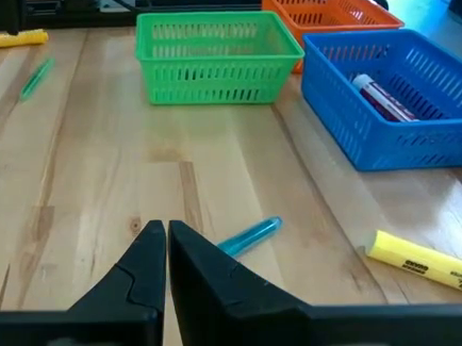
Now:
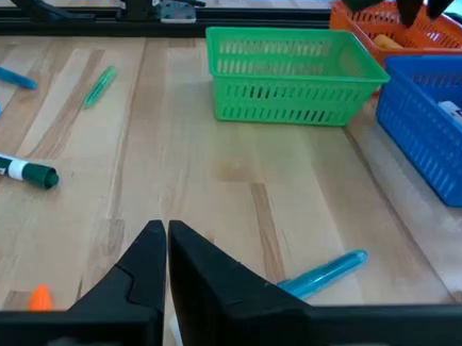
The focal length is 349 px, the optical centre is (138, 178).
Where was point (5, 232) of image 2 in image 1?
out of view
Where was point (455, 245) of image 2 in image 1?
[362, 205]
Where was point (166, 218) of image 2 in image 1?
[95, 202]
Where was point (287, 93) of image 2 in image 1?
[213, 73]
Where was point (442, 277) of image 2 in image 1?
[348, 236]
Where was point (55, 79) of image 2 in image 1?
out of view
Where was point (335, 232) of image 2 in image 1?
[256, 202]
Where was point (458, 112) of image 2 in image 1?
[371, 84]
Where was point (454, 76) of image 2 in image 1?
[367, 50]
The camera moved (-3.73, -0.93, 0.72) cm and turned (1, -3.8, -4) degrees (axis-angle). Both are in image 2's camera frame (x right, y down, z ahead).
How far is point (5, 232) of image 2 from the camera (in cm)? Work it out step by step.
Same point in image 1: out of view, so can't triangulate
Depth ~ 25.2 cm
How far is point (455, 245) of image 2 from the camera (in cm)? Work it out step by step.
Same point in image 1: (362, 205)
Lens distortion: small
With the camera's turn undone = (362, 205) rotated by (-1, 3.8, 4) degrees = (394, 230)
Disparity in x = 394 - 455 = -61 px
Pixels from centre = 394 - 138 = 256 px
Depth = (focal length * move right - pixels from centre * move ahead) / disparity = (349 * (-3.73) - 256 * 0.72) / (-61) = (-1301.77 - 184.32) / (-61) = -1486.09 / (-61) = 24.4 cm
